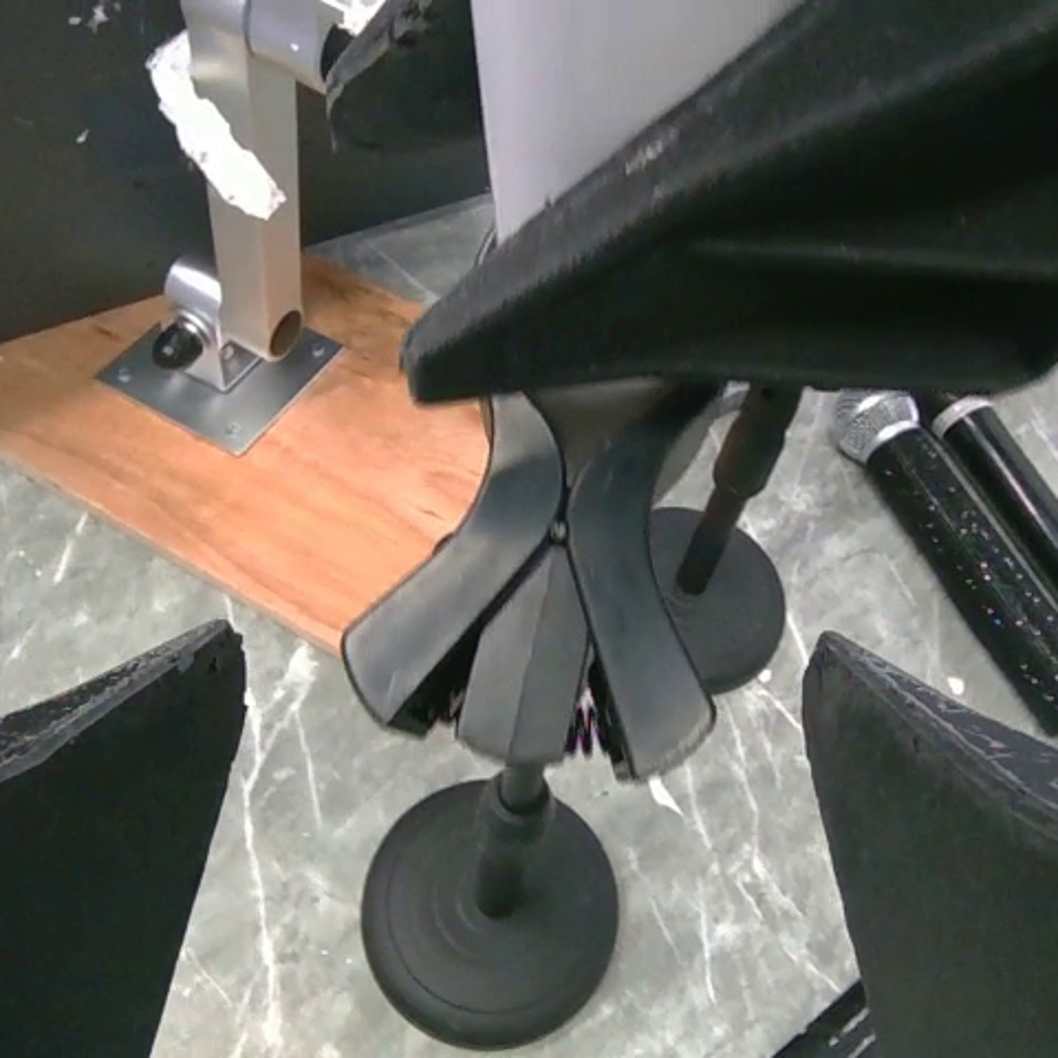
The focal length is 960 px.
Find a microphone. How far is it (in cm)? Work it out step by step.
Pixel: (1008, 611)
Edges: (938, 579), (1001, 534)
Apparent size = sqrt((1001 - 938)^2 + (579 - 534)^2) = 77 px
Real size ≈ 4.2 cm
Depth = focal length * real size / apparent size = 960 * 4.2 / 77 = 52.4 cm
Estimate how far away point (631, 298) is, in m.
0.103
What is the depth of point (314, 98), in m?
0.486
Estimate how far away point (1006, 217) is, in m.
0.102
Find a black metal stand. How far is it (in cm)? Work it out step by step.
Pixel: (490, 887)
Edges: (373, 972), (606, 856)
Apparent size = sqrt((606 - 373)^2 + (972 - 856)^2) = 260 px
Real size ≈ 10.8 cm
Depth = focal length * real size / apparent size = 960 * 10.8 / 260 = 39.9 cm
